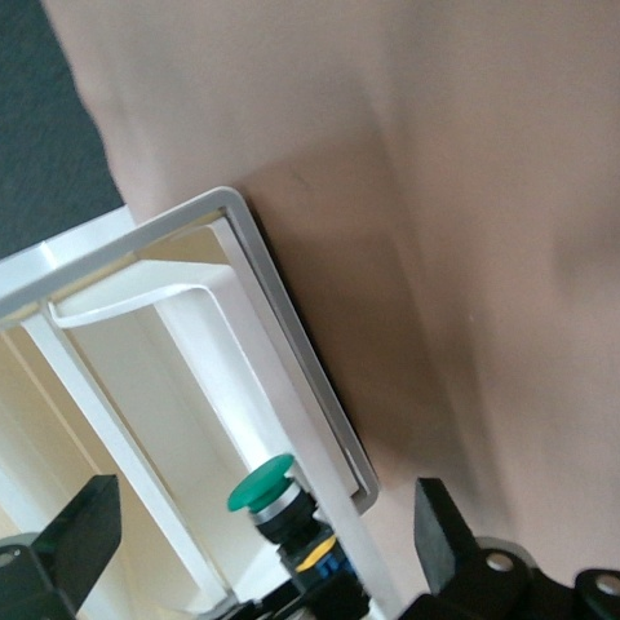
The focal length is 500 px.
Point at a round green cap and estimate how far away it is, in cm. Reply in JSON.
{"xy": [264, 485], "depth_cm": 24.7}
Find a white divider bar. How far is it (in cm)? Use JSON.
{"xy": [60, 354], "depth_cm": 30.6}
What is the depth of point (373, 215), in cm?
23.5
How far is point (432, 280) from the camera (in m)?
0.22
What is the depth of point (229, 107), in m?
0.31
